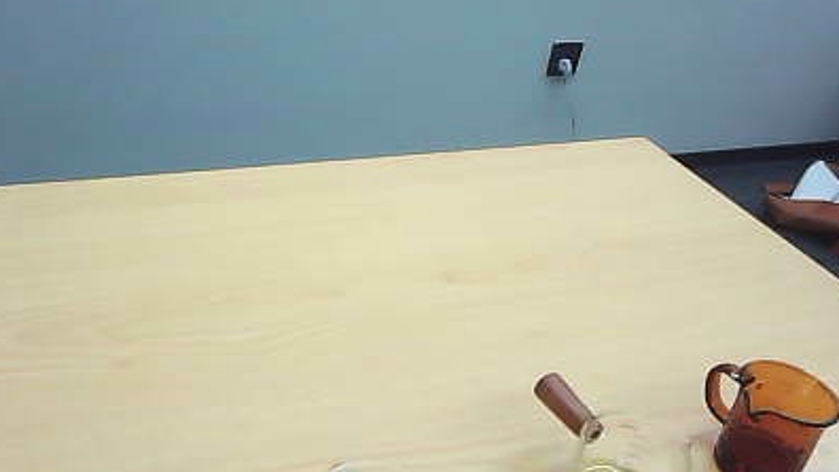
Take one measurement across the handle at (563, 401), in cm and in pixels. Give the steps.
Actual size ≈ 4.9 cm
Opposite edges: (540, 378), (599, 436)
Apparent size = √((599 − 540)² + (436 − 378)²) = 83 px
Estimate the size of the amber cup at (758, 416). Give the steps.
Actual size ≈ 7.7 cm
Opposite edges: (723, 470), (792, 366)
Apparent size = √((792 − 723)² + (470 − 366)²) = 125 px
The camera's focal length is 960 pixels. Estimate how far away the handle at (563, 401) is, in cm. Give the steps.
Depth = focal length × actual size / apparent size = 960 × 4.9 / 83 = 56.7 cm
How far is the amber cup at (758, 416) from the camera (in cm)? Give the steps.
Depth = focal length × actual size / apparent size = 960 × 7.7 / 125 = 59.1 cm
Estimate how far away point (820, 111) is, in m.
2.983
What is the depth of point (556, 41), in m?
2.408
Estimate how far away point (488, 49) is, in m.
2.328
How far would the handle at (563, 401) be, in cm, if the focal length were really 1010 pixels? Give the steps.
Depth = focal length × actual size / apparent size = 1010 × 4.9 / 83 = 59.6 cm
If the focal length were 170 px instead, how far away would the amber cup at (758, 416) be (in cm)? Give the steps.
Depth = focal length × actual size / apparent size = 170 × 7.7 / 125 = 10.5 cm
